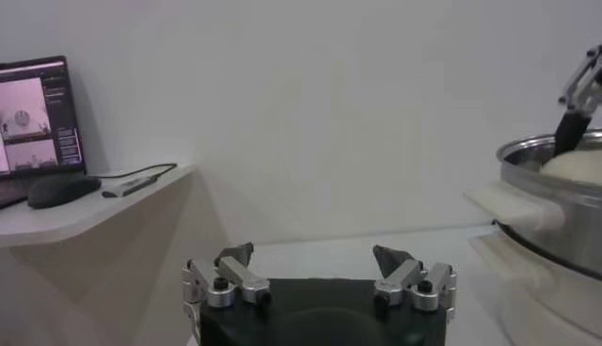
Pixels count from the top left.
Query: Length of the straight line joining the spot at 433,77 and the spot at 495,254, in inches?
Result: 15.2 in
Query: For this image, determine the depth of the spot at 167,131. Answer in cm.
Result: 66.1 cm
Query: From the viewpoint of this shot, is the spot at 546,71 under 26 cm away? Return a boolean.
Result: false
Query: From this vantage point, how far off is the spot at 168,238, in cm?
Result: 72.5 cm
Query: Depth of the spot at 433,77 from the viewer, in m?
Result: 0.584 m
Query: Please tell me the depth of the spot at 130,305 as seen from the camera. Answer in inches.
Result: 31.0 in
